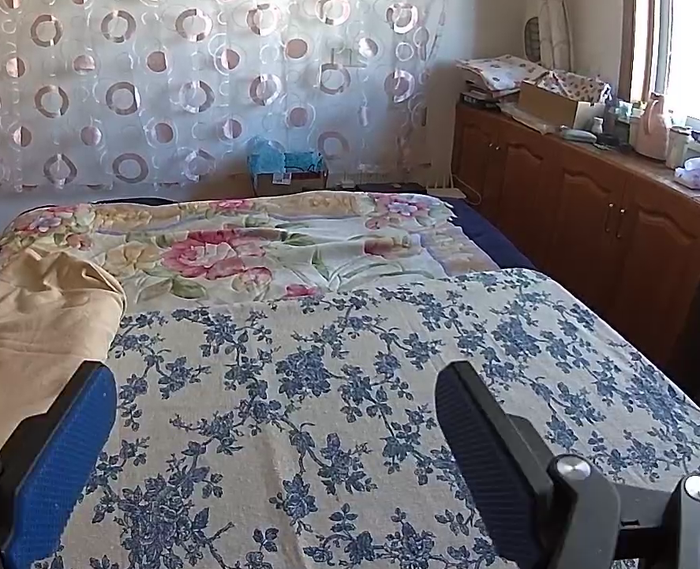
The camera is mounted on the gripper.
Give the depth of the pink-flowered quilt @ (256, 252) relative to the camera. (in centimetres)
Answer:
Approximately 118.5 cm
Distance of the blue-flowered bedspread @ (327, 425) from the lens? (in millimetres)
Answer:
Approximately 367 mm
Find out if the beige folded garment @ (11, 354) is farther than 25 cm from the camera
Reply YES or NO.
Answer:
YES
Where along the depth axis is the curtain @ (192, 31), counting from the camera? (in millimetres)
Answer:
Approximately 1730 mm
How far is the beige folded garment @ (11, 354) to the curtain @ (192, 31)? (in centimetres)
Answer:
Approximately 181.3 cm
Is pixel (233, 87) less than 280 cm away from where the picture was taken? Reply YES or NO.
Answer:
YES
